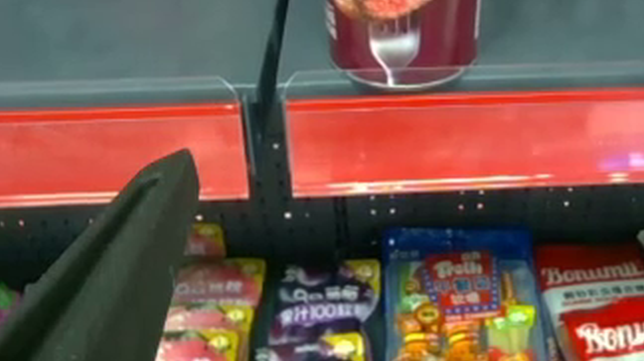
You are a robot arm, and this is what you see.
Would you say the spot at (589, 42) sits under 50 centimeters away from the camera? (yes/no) Yes.
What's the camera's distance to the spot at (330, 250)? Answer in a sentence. Relative to the camera, the spot at (330, 250) sits at a depth of 72.8 centimeters.
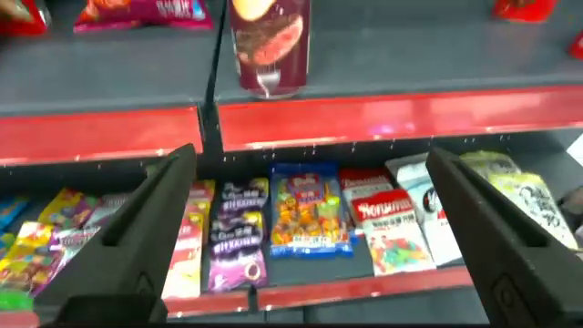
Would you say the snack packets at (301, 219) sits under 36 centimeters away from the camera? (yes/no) No.
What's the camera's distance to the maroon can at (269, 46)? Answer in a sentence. Relative to the camera, the maroon can at (269, 46) sits at a depth of 22.8 centimeters.
